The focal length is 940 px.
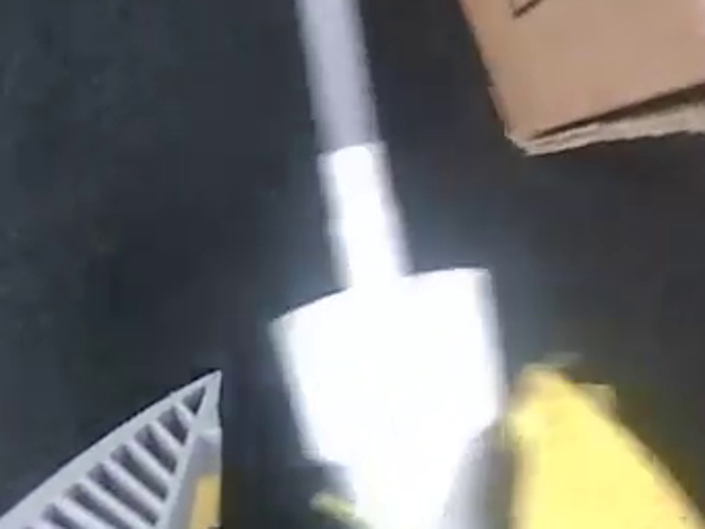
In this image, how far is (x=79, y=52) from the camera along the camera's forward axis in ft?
0.433

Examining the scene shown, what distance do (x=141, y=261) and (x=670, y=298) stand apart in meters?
0.078

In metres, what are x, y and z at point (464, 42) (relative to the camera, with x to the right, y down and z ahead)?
(0.016, -0.033, 0.139)

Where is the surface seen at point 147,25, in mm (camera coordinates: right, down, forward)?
(-29, -34, 133)

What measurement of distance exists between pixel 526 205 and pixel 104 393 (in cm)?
6.7

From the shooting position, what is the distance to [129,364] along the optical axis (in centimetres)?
13.3

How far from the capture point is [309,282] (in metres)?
0.136

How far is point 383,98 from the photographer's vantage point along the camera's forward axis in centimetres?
13.7

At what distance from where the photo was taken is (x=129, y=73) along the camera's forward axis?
133mm

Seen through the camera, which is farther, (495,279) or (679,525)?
(495,279)

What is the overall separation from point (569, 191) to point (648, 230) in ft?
0.044

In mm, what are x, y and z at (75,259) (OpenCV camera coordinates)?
(-39, -1, 132)

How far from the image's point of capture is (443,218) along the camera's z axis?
13.8cm

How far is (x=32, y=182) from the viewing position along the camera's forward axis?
0.131m

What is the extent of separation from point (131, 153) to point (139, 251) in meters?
0.014

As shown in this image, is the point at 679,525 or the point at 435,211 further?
the point at 435,211

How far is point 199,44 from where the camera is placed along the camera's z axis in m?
0.134

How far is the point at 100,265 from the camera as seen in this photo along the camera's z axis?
13.2cm

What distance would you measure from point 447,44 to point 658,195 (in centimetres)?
3.9

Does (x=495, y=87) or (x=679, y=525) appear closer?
(x=679, y=525)
